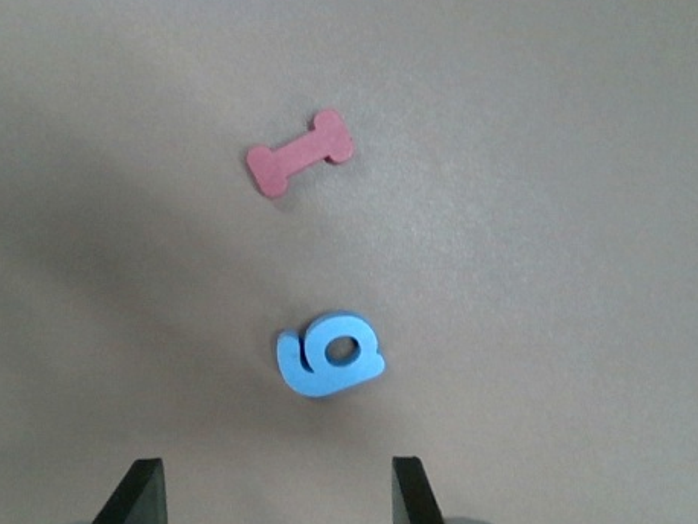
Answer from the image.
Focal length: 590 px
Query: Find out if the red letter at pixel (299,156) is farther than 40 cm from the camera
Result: No
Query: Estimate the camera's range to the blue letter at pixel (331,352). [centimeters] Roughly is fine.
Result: Maybe 19 cm.
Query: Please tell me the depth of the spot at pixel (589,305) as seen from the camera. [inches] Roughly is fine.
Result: About 8 in.
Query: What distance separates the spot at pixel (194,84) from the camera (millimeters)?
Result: 181 mm from the camera.
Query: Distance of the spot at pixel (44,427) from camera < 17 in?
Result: Yes
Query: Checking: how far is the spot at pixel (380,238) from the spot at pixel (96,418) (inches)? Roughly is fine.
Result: It's about 4 in.
